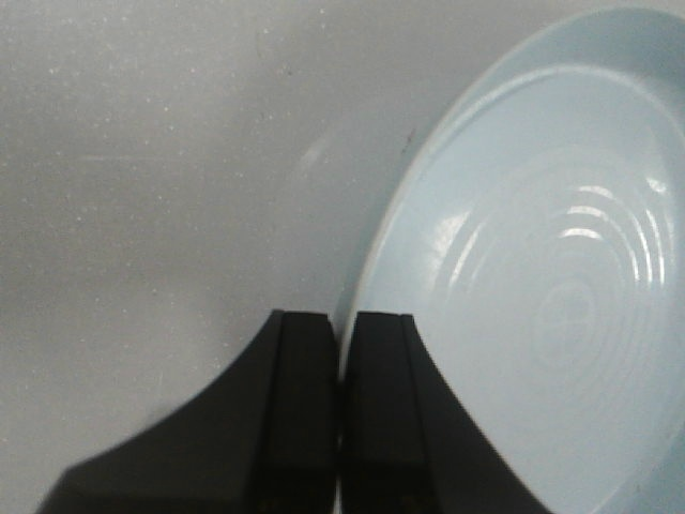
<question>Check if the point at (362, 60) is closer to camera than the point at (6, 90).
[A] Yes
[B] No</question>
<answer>B</answer>
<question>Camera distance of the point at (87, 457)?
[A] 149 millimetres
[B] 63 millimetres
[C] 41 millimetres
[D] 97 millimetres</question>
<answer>A</answer>
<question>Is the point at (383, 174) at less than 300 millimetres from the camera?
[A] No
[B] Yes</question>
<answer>B</answer>
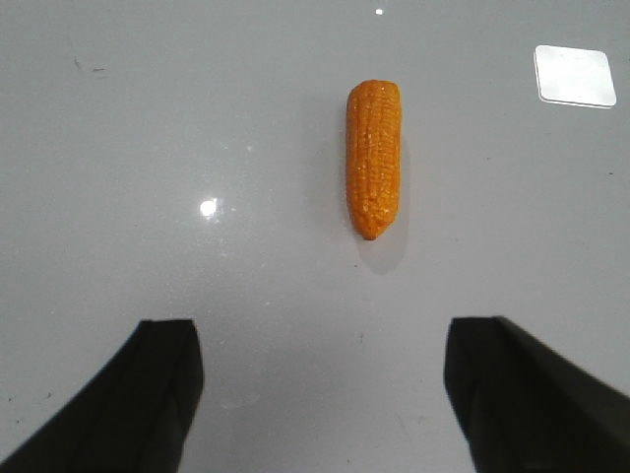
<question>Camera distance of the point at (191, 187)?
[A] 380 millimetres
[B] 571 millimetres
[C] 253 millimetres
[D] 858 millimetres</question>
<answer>A</answer>
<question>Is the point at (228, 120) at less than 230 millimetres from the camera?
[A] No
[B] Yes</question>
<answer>A</answer>
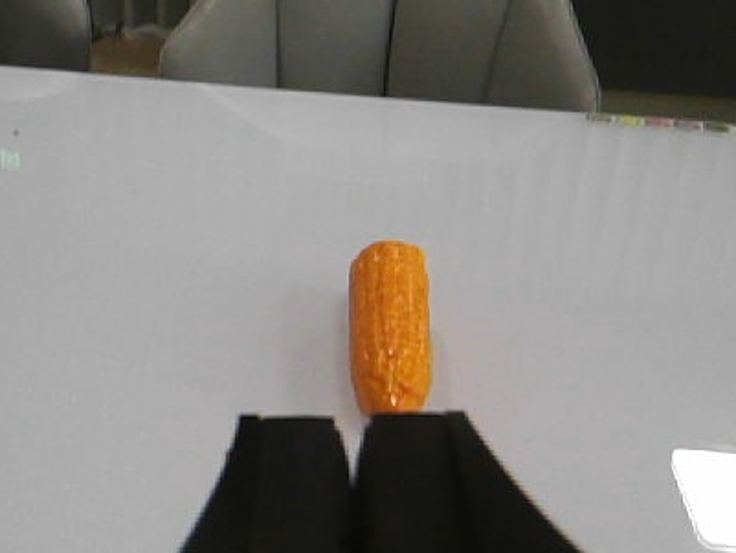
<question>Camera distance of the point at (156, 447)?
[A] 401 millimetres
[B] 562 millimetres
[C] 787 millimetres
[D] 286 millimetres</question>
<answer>A</answer>
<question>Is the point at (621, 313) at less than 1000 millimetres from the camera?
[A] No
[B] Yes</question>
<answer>B</answer>
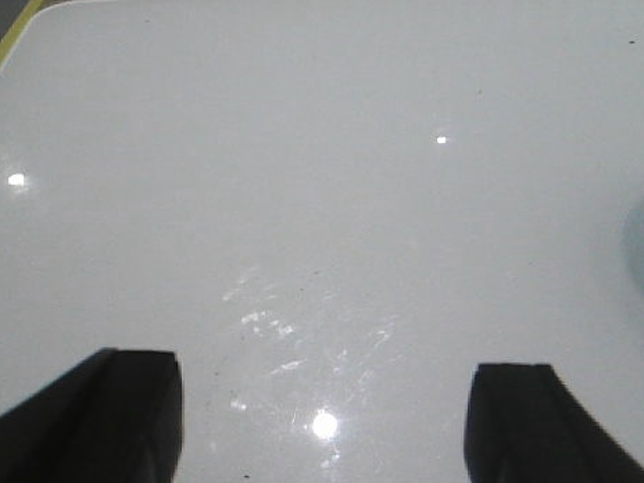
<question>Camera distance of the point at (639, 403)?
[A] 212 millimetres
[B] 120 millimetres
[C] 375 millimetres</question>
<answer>C</answer>
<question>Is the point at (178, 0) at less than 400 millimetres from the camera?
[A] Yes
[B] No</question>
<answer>B</answer>
